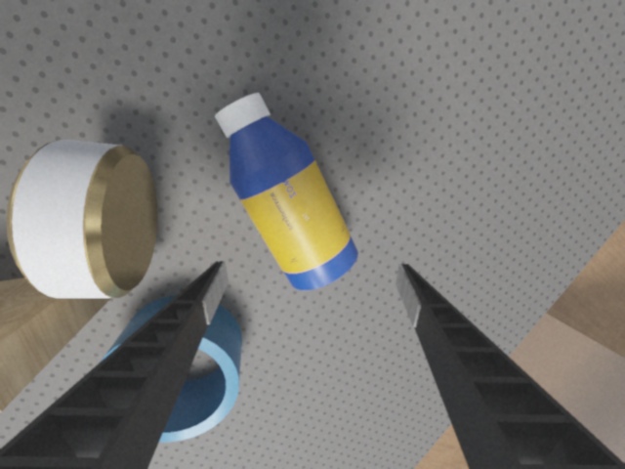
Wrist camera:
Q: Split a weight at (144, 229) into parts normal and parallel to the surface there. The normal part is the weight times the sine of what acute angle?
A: 0 deg
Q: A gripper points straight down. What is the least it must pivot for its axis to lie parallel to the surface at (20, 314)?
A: 0 deg
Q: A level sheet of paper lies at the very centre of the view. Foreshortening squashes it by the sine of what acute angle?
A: 70 deg
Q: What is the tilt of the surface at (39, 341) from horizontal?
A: 90 deg
